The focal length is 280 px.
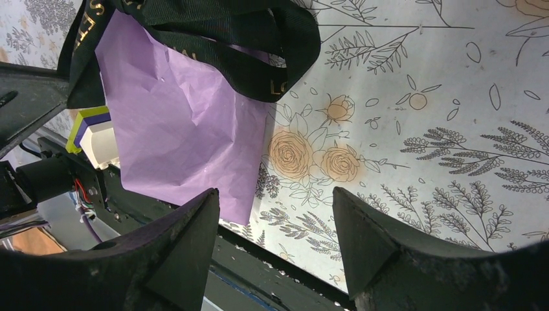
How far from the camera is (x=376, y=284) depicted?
0.084 m

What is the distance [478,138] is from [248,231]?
206 mm

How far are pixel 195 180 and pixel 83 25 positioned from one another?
0.407ft

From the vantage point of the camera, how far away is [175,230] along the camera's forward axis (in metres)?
0.090

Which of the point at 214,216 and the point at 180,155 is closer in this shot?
the point at 214,216

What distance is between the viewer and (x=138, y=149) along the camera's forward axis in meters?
0.229

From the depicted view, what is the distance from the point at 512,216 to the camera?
151mm

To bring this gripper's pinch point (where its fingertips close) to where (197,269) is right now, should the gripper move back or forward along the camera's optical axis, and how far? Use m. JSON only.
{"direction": "back", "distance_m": 0.039}

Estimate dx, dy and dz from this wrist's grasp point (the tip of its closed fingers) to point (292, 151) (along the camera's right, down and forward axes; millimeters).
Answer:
(13, -24, 67)

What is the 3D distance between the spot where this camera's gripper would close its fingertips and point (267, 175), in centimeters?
9.1

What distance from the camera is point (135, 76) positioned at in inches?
8.71

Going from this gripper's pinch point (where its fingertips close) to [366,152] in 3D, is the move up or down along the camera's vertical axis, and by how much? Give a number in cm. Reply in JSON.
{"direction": "up", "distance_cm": 2.2}

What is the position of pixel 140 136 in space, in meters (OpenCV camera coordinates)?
(-0.113, -0.018, 0.230)

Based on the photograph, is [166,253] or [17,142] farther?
[17,142]

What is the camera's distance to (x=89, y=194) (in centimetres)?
44.9

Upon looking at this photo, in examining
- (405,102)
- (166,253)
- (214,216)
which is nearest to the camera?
(166,253)

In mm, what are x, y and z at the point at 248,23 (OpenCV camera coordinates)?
(-16, -78, 161)

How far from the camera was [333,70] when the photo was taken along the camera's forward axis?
0.177 meters

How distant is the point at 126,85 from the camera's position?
0.221 meters

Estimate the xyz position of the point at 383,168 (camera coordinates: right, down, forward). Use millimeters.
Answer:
(69, 7, 182)

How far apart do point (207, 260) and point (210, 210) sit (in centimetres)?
2.2

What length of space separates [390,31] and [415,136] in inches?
2.41

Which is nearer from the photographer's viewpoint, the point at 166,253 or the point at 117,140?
the point at 166,253

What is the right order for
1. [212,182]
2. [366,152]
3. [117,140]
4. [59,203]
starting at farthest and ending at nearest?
[59,203], [117,140], [212,182], [366,152]

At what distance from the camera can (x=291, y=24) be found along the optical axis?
17.0 centimetres

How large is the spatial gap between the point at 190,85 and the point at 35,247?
0.994m

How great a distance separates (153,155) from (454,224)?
22.1 centimetres
